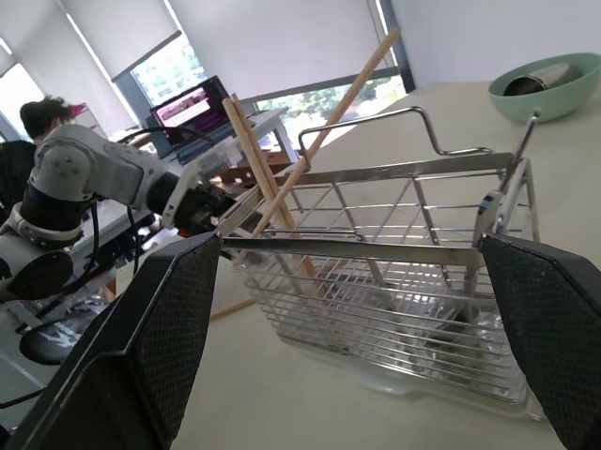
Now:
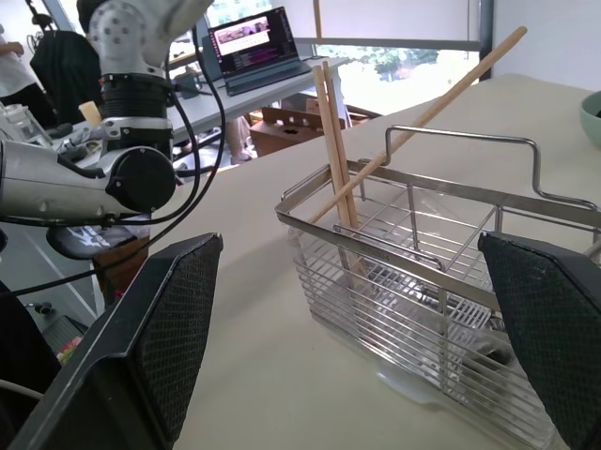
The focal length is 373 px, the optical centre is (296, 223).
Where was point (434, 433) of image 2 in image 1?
[420, 420]
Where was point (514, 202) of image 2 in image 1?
[423, 168]
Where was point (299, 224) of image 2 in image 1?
[233, 242]
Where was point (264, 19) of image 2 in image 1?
[201, 89]
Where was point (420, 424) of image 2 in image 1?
[405, 414]
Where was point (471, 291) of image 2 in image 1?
[393, 250]
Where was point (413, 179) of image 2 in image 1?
[334, 176]
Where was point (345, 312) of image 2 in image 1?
[309, 324]
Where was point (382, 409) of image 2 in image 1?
[365, 411]
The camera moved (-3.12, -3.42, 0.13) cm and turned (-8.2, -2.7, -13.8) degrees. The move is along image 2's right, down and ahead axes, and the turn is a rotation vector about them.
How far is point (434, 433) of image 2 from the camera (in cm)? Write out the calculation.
In image 1: (420, 420)
Lens distortion: small
Corrected for the turn = (420, 420) rotated by (8.2, 2.7, 13.8) degrees = (389, 383)
Shift in y = 383 − 433 = -50 px
Pixels from centre = 383 − 223 = 160 px
Depth = (focal length × move down − pixels from centre × move ahead) / shift = (373 × (-3.42) − 160 × 0.13) / (-50) = (-1275.66 − 20.8) / (-50) = -1296.46 / (-50) = 25.9 cm
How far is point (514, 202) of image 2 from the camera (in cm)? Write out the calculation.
In image 1: (423, 168)
Lens distortion: small
Corrected for the turn = (423, 168) rotated by (8.2, 2.7, 13.8) degrees = (463, 147)
Shift in y = 147 − 202 = -55 px
Pixels from centre = 147 − 223 = -76 px
Depth = (focal length × move down − pixels from centre × move ahead) / shift = (373 × (-3.42) − (-76) × 0.13) / (-55) = (-1275.66 − (-9.88)) / (-55) = -1265.78 / (-55) = 23.0 cm
